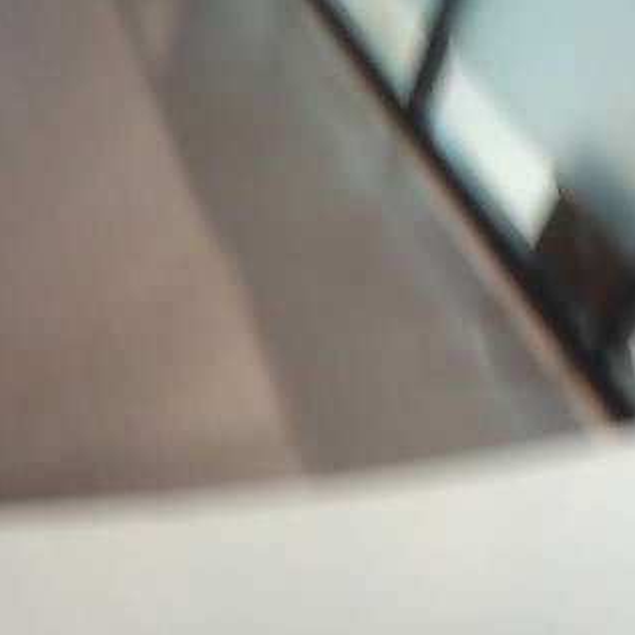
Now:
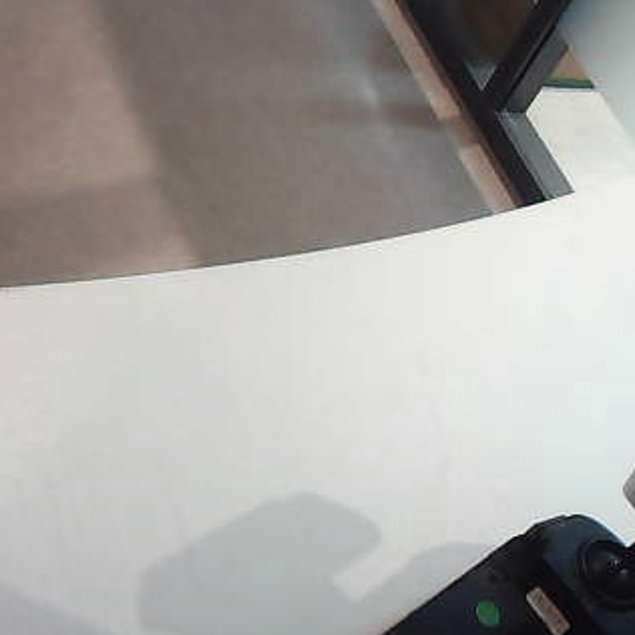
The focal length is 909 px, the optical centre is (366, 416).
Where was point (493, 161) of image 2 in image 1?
[596, 398]
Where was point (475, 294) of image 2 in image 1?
[583, 507]
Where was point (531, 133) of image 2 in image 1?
[634, 372]
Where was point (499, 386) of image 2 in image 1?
[611, 593]
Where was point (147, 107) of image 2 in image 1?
[279, 359]
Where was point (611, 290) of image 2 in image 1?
out of view
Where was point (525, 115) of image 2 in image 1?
[628, 360]
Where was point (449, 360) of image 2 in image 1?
[561, 567]
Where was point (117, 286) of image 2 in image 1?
[267, 494]
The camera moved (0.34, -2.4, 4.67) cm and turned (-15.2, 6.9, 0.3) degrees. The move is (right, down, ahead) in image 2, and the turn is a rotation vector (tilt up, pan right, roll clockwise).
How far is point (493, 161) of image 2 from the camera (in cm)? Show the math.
Match in image 1: (596, 398)
Lens distortion: small
With the camera's turn undone = (596, 398) rotated by (15.2, -6.9, -0.3) degrees = (488, 152)
Parallax in y = 152 - 161 = -9 px, too small to triangulate
Depth ≈ 168.5 cm
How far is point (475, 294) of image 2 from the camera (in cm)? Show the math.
Match in image 1: (583, 507)
Lens distortion: small
With the camera's turn undone = (583, 507) rotated by (15.2, -6.9, -0.3) degrees = (471, 264)
Parallax in y = 264 - 294 = -30 px
Pixels from centre = 264 - 416 = -152 px
Depth = (focal length * move down - pixels from centre * move ahead) / parallax = (909 * (-2.4) - (-152) * 4.67) / (-30) = (-2181.6 - (-709.84)) / (-30) = -1471.76 / (-30) = 49.1 cm
